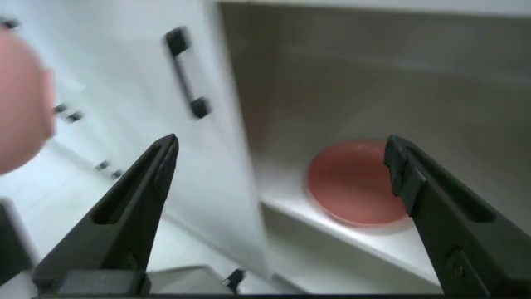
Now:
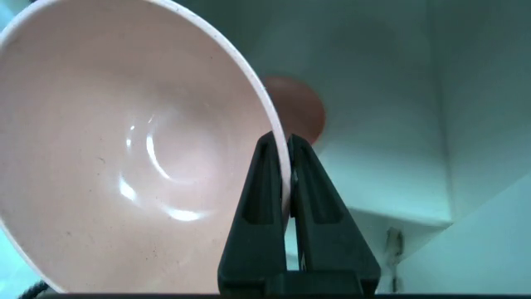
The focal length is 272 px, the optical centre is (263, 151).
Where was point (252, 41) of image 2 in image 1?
[359, 102]
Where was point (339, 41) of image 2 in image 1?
[448, 116]
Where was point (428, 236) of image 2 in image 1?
out of view
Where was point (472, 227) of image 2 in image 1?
out of view
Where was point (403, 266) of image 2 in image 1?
out of view
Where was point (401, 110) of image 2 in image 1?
[515, 197]
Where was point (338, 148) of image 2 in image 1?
hidden
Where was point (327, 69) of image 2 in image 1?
[433, 140]
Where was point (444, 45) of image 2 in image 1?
out of view
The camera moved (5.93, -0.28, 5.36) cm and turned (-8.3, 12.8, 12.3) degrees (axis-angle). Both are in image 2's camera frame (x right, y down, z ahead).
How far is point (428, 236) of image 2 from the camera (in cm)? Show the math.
Same point in image 1: out of view, so can't triangulate
Depth by eye: about 33.9 cm
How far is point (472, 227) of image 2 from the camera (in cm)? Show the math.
Same point in image 1: out of view, so can't triangulate
Depth by eye: about 25.2 cm
